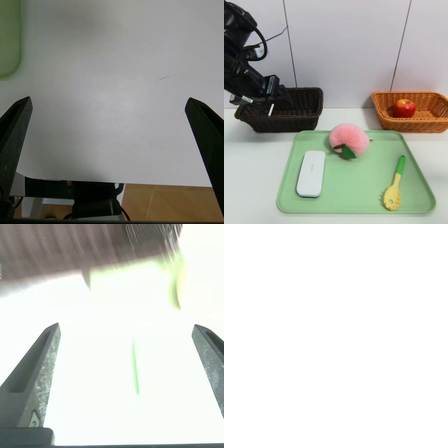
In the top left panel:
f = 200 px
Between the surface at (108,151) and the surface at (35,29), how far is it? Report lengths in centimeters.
21.0 centimeters

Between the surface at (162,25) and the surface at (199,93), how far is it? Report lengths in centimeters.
11.8 centimeters

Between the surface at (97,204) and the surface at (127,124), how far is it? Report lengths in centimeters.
14.3 centimeters

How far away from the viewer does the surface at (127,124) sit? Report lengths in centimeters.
32.1 centimeters

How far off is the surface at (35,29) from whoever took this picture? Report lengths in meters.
0.255 meters

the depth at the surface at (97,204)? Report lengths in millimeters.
336 millimeters

